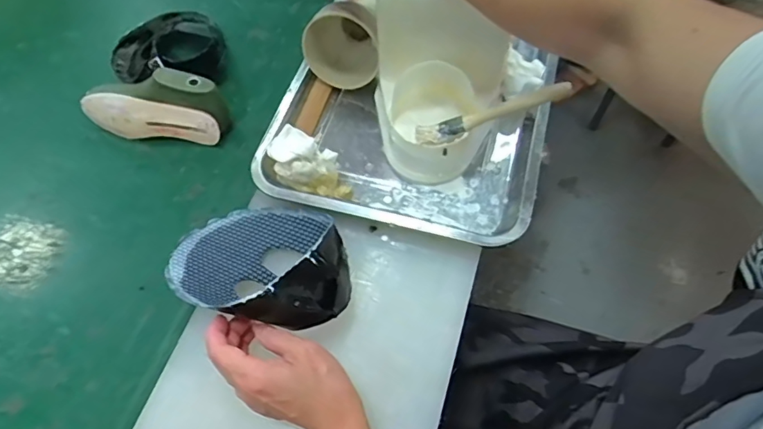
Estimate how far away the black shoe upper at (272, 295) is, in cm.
46.1
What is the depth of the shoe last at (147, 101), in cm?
61.0
